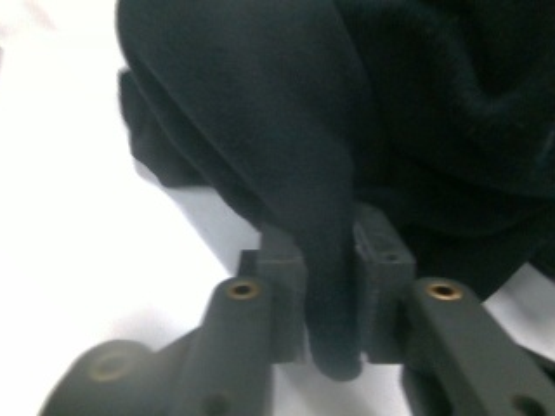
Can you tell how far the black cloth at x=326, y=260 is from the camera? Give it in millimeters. Close to 80 mm.
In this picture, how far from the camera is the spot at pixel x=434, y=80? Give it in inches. Around 3.1 in.
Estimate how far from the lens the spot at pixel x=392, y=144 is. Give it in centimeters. Estimated at 9.2 cm.
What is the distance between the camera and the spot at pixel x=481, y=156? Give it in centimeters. Roughly 8.0 cm from the viewpoint.
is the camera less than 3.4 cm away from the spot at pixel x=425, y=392 No
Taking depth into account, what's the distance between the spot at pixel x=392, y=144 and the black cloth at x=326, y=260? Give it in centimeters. It's about 3.4 cm.
